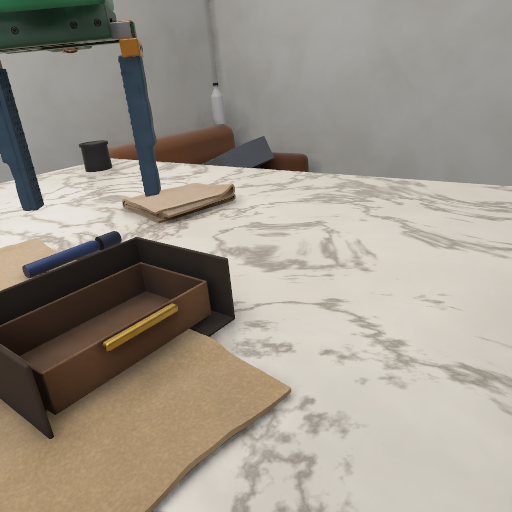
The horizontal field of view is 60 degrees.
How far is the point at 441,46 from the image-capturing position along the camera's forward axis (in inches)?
75.01

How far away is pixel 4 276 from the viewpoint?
636 mm

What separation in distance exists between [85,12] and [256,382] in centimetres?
29.5

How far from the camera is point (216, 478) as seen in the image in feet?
0.949

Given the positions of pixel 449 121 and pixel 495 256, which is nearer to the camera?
pixel 495 256

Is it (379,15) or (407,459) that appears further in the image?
(379,15)

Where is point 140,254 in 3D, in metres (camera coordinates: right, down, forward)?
(-0.141, -0.002, 0.539)

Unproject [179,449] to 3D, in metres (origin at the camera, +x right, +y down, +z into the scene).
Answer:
(-0.053, 0.135, 0.308)

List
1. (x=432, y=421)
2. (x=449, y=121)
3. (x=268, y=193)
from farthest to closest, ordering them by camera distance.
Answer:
(x=449, y=121), (x=268, y=193), (x=432, y=421)

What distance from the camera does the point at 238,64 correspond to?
258.2 centimetres

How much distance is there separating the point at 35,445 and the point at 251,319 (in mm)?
228

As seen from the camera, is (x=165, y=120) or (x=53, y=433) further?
(x=165, y=120)

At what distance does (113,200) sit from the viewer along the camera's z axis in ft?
3.343

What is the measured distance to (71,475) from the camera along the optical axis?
29.7 centimetres

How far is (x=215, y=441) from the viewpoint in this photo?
0.310 m

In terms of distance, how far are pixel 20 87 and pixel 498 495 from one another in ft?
6.958

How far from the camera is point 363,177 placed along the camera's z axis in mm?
1013

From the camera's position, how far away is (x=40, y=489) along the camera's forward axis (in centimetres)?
28.9

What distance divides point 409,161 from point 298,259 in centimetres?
176.6

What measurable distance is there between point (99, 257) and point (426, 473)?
0.383m

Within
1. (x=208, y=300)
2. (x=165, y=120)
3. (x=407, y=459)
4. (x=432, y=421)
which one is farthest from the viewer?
(x=165, y=120)

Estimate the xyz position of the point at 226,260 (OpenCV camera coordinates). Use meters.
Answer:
(-0.030, 0.005, 0.447)

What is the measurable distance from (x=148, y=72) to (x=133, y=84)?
7.326 ft
